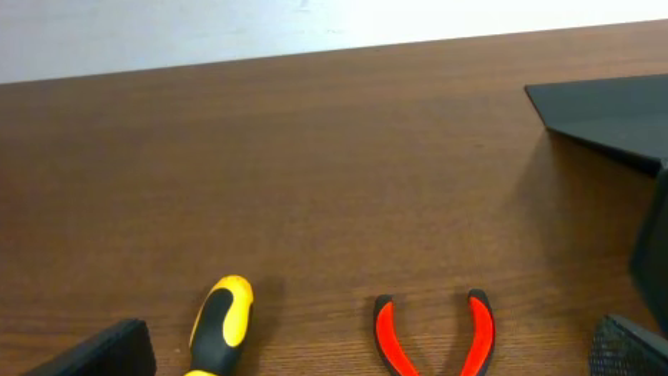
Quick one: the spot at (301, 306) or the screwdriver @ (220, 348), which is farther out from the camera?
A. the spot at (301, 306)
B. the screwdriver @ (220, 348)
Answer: A. the spot at (301, 306)
